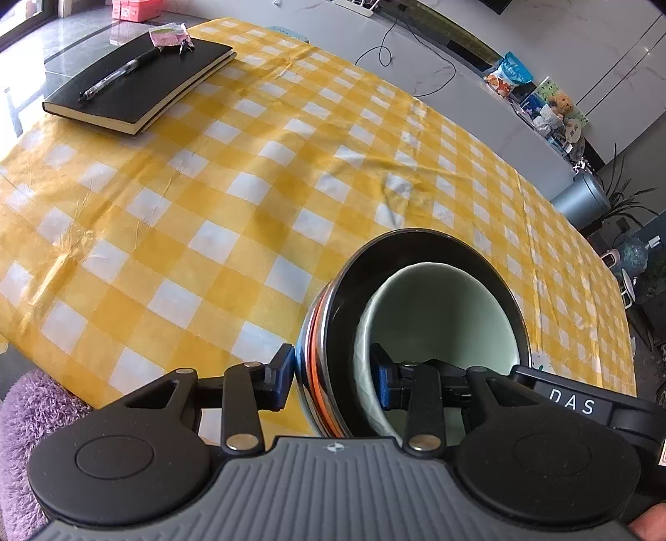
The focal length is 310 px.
100 mm — is the pale green bowl at 441,316 closer than that to the camera?
Answer: nope
How much distance separates the camera from the black notebook at 137,83? [mm] Reply in plain English.
Answer: The depth is 230 mm.
Estimate the distance between the camera and the yellow checked tablecloth at 250,187. [mm] Reply in plain English.
Answer: Around 254 mm.
How far back from the lens is the surface at 273,152? [mm] Reply in plain English.
Answer: Its depth is about 284 mm.
what's the real distance the black notebook at 137,83 to the pale green bowl at 441,316
[mm] Reply in plain English.
Answer: Just about 356 mm.
Distance of the surface at 97,259 from the lens? [mm] Reply in plain English.
Answer: That's 176 mm.
